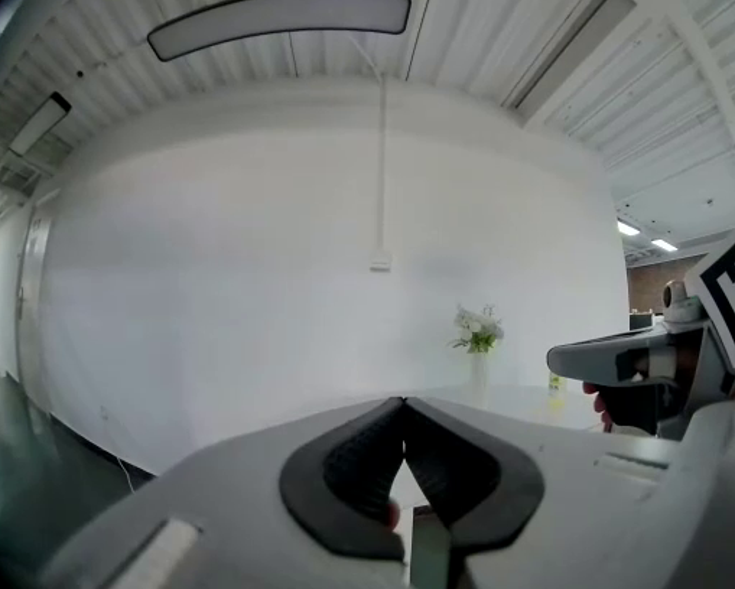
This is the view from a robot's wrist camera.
Q1. the depth at the spot at (477, 277)?
A1. Estimated at 94.1 centimeters.

Q2. Give an estimate of the distance between the spot at (257, 224) and the spot at (553, 181).
A2. Around 175.2 centimeters, point to point.

Q3. Work out how far the spot at (601, 250) is from the spot at (498, 205).
A3. I get 93.1 centimeters.

Q4. What is the true 3D distance from the spot at (477, 277) to the spot at (214, 231)?
A4. Approximately 126.2 centimeters.

Q5. Along the viewing direction, how far away is the spot at (498, 205)?
A5. It's about 98.0 centimeters away.

Q6. What depth does the camera see the spot at (214, 231) at?
A6. Estimated at 93.1 centimeters.

